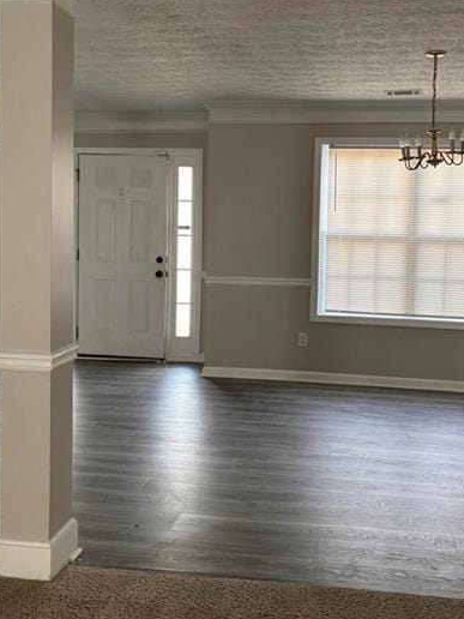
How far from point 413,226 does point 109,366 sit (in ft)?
10.4

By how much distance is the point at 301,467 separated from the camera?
3.94 metres

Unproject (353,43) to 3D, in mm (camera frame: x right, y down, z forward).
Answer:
(688, -1511, 3605)

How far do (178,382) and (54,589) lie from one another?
341 cm

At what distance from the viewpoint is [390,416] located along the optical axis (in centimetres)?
496

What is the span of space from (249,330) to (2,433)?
11.9ft

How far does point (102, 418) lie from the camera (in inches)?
192

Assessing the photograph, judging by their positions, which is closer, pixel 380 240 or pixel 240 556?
pixel 240 556

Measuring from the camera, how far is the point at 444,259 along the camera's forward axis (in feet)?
18.7

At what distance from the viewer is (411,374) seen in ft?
19.0

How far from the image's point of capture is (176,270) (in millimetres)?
6619

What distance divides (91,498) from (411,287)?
3.46 m

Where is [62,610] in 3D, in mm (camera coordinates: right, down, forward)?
(-598, 1064, 2461)

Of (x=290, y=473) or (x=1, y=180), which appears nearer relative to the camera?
(x=1, y=180)

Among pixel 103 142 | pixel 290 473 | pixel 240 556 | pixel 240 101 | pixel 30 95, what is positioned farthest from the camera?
pixel 103 142

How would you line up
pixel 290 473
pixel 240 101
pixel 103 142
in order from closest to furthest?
pixel 290 473 < pixel 240 101 < pixel 103 142

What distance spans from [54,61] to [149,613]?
6.71 feet

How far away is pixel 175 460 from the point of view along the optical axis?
13.3ft

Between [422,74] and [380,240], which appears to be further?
[380,240]

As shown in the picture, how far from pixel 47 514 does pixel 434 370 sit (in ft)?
13.1

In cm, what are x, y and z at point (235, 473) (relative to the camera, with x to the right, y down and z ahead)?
(2, 93, 385)

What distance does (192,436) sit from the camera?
450 cm

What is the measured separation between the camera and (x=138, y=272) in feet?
21.9
